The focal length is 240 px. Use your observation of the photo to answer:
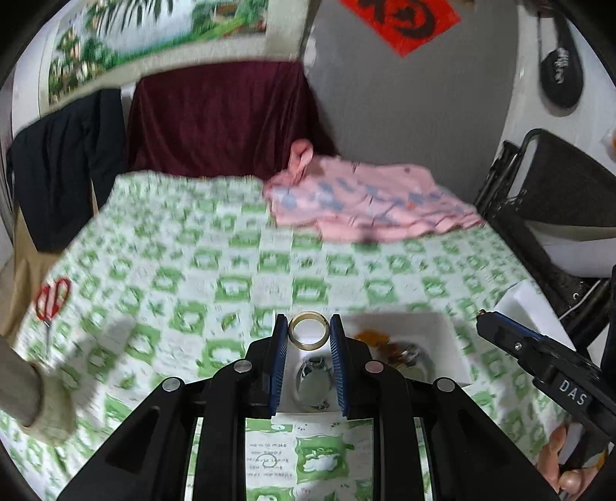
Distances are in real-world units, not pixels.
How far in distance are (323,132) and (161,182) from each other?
47.3 centimetres

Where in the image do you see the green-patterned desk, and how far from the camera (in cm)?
(193, 270), 28.9 cm

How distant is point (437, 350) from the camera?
22.8 centimetres

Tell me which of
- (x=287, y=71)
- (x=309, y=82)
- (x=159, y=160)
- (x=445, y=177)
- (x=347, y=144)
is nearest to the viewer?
(x=287, y=71)

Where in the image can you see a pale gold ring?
(309,332)

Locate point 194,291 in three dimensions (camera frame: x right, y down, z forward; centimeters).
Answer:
(-14.0, 3.5, 26.4)

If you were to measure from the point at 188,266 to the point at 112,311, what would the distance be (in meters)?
0.124

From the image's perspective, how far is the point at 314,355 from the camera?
21.9 cm

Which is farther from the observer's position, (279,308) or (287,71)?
(287,71)

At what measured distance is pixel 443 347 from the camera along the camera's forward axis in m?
0.220

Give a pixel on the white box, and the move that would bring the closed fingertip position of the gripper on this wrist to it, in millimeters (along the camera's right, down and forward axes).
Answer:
(443,328), offset (149, 38, 95)

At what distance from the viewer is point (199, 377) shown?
7.41 inches

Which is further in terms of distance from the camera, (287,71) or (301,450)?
(287,71)

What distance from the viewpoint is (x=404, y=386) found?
0.210 ft

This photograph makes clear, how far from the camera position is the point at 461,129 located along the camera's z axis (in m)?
0.607

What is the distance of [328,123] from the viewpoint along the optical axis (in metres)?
0.629

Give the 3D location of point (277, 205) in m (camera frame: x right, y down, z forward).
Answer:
(-0.055, -0.100, 0.405)

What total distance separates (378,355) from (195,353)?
185mm

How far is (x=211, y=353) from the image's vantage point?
210 mm

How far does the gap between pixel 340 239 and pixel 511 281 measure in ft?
1.209
